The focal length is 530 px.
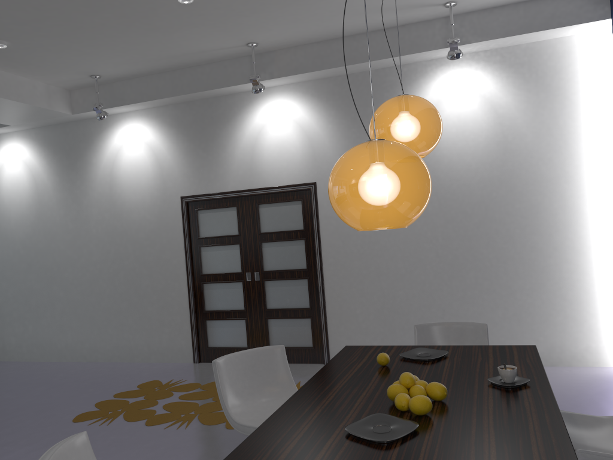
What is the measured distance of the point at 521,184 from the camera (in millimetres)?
5287

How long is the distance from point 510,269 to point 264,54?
11.3ft

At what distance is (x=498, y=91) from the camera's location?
17.5ft

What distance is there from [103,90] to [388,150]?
18.7 ft

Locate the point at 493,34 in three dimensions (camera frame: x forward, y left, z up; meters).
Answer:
(5.05, -1.78, 1.86)

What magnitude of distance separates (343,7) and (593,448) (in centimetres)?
394

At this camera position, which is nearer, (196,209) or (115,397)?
(115,397)

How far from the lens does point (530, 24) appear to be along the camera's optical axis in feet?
16.2

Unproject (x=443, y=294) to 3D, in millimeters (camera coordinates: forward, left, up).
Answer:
(5560, -1433, -674)

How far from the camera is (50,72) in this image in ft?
19.4

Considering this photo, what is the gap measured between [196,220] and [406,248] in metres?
2.57

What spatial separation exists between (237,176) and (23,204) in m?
3.31

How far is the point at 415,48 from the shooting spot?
529 centimetres

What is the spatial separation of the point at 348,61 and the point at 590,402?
3.84 meters

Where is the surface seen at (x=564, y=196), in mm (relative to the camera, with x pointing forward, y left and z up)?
(5166, -2513, 329)

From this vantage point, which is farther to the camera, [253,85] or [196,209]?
[196,209]

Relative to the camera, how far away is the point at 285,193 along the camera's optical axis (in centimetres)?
612

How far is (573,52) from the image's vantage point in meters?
5.10

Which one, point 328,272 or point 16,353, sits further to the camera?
point 16,353

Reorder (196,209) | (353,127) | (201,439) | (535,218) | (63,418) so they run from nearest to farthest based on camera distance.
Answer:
(201,439)
(63,418)
(535,218)
(353,127)
(196,209)

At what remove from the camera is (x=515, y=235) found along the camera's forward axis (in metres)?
5.32

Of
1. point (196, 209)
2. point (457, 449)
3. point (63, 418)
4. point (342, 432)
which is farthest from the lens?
point (196, 209)

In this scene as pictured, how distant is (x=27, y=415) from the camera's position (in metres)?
4.98
